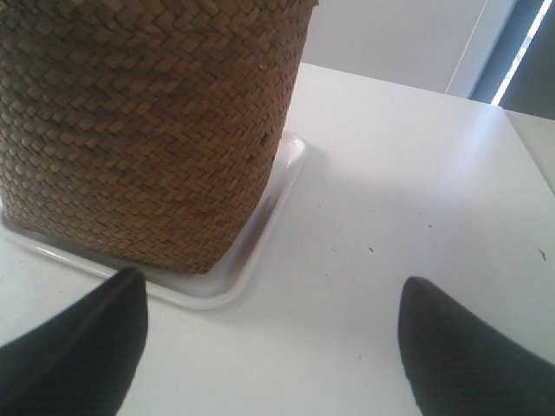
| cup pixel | no cup in view |
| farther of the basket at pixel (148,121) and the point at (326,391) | the point at (326,391) |
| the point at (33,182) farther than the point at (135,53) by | 0.06 m |
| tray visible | true |
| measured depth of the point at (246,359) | 0.27 m |
